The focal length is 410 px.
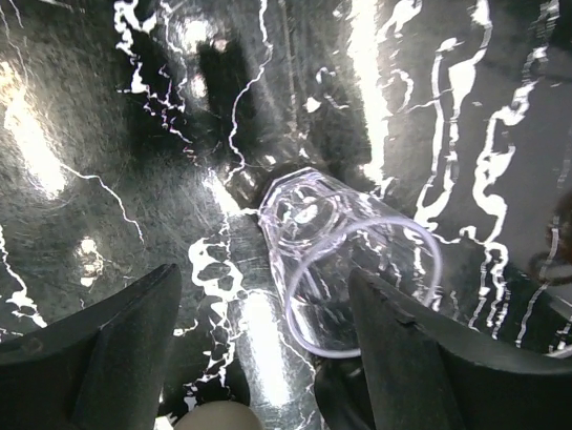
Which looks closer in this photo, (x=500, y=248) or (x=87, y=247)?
(x=87, y=247)

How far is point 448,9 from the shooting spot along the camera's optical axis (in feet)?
0.626

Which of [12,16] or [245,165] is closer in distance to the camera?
[12,16]

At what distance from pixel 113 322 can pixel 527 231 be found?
0.274 metres

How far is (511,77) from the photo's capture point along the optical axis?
217 mm

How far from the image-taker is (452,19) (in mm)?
193

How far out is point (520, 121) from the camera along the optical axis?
0.232 m

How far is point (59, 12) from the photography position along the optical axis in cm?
14.5

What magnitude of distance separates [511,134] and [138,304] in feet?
0.728

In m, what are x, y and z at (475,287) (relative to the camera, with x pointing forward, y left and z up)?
(0.287, -0.132, -0.051)

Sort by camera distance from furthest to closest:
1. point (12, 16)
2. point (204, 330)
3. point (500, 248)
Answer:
point (500, 248)
point (204, 330)
point (12, 16)

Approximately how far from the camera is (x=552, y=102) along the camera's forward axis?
0.233 m

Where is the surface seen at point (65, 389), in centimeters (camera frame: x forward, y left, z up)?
(6.6, 3.7, -2.9)

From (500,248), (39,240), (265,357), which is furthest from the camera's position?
(500,248)

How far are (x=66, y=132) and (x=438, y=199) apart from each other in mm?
194

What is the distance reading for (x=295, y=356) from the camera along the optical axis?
0.262 meters

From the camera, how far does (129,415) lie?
96 millimetres

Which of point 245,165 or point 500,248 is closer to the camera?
point 245,165

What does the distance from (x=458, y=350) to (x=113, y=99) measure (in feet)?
0.496

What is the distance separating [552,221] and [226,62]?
0.791 ft

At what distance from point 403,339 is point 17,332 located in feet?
0.626

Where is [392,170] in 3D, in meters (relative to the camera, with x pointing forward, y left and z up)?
(0.221, -0.056, 0.023)

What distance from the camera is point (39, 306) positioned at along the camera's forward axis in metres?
0.191
